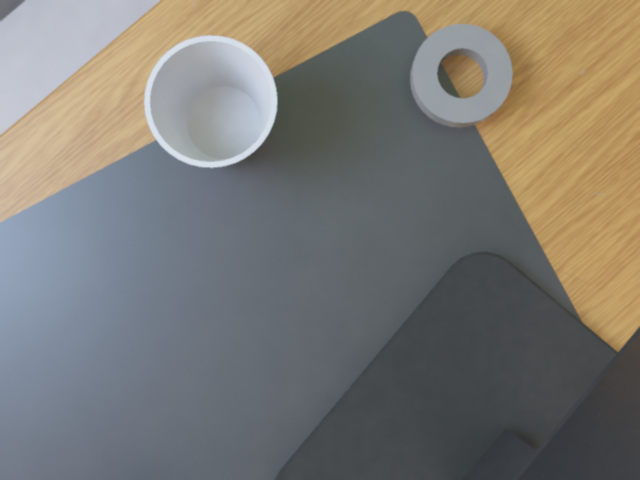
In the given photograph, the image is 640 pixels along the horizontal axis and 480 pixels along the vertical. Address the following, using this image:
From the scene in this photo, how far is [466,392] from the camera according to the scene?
695 millimetres

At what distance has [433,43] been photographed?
2.285 ft

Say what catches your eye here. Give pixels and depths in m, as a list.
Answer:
- cup (210, 101): 0.710 m

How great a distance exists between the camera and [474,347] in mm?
696

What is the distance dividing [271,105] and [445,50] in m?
0.13

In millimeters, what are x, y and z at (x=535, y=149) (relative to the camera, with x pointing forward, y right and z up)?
(713, 139, 58)

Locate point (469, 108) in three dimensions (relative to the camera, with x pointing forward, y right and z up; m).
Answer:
(0.694, 0.094, 0.083)

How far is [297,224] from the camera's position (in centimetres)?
71.0

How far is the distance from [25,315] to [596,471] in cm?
40.0

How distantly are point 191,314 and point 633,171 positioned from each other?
29.9cm

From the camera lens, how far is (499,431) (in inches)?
27.30

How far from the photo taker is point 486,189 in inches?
27.99

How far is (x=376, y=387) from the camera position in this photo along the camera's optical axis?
27.37 inches

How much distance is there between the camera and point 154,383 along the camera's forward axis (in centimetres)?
70.6

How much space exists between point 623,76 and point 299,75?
21.0 centimetres
